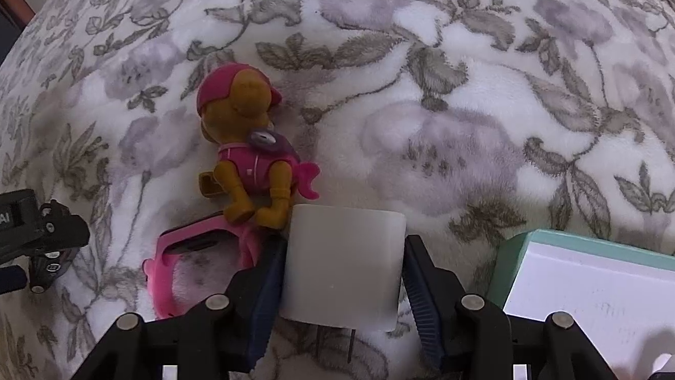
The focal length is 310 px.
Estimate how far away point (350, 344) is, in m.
0.113
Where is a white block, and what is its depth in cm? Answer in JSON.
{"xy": [345, 255], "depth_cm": 10.2}
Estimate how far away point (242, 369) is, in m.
0.061
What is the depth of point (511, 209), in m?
0.124
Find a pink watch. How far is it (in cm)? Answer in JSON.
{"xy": [207, 232], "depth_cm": 12.2}
